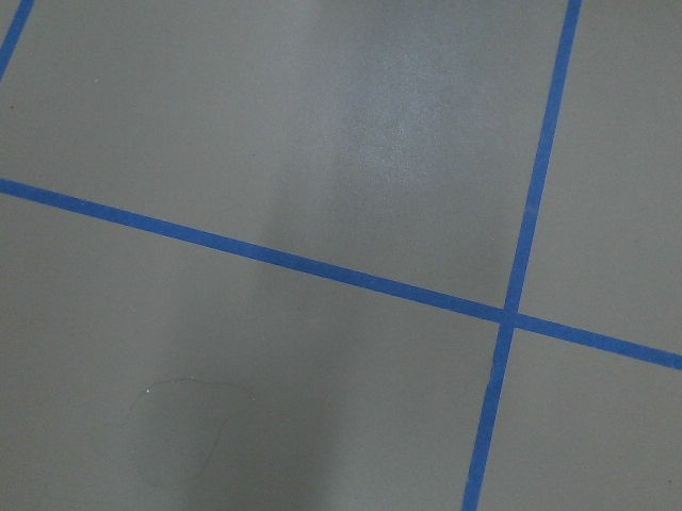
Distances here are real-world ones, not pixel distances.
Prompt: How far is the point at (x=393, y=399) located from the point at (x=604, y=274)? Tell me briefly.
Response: roughly 17.0 cm

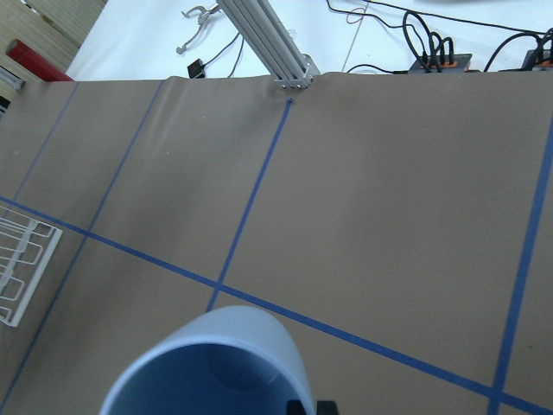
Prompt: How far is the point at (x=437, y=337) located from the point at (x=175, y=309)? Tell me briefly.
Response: roughly 40.4 cm

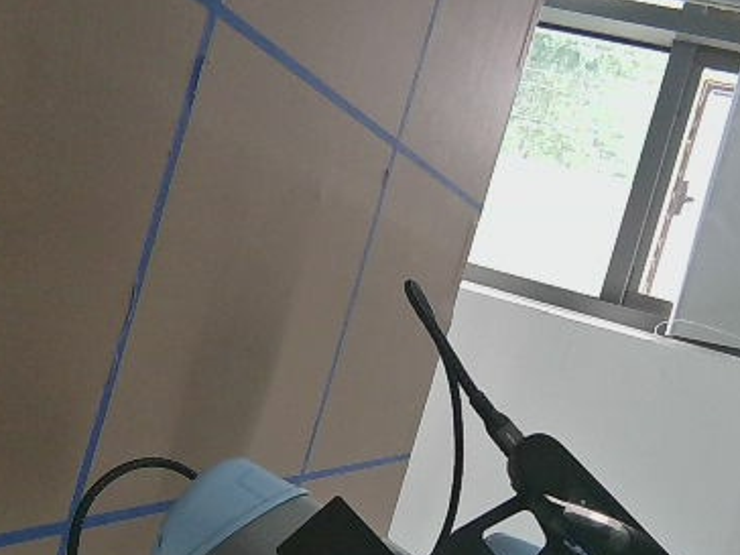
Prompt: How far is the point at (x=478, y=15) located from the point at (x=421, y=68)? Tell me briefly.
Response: roughly 17.1 cm

